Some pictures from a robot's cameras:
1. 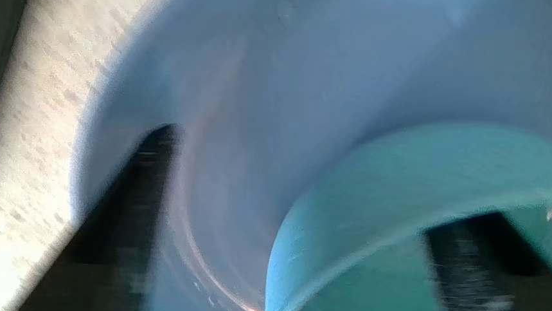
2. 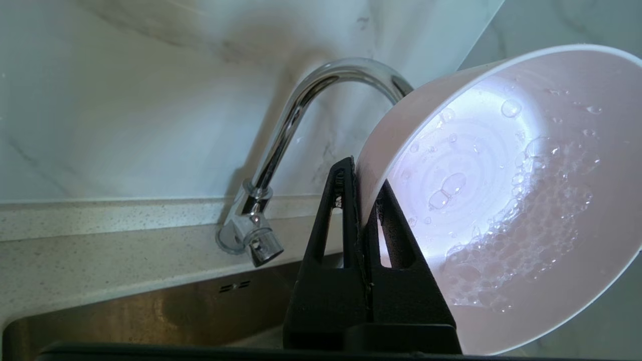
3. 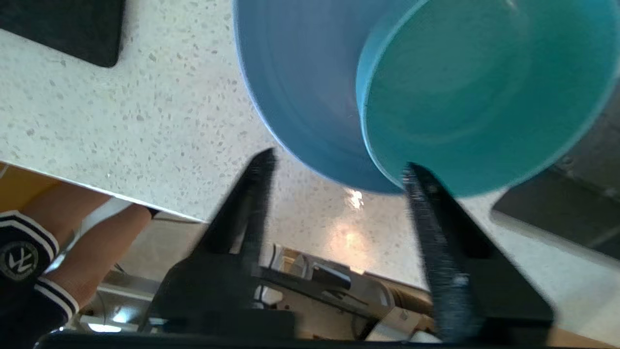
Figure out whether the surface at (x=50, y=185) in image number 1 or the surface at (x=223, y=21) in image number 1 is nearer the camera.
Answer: the surface at (x=223, y=21) in image number 1
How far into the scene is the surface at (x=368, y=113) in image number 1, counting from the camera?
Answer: 138 millimetres
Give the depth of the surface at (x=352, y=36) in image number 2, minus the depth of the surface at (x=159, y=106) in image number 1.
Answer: 339 millimetres
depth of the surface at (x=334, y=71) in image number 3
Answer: 198 millimetres
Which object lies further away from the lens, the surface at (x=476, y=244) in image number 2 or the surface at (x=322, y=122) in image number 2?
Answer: the surface at (x=322, y=122) in image number 2
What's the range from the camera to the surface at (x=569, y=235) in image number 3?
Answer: 302 millimetres
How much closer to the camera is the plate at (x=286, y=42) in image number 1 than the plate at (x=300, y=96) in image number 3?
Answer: 72 millimetres
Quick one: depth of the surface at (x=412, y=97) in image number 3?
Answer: 205 millimetres
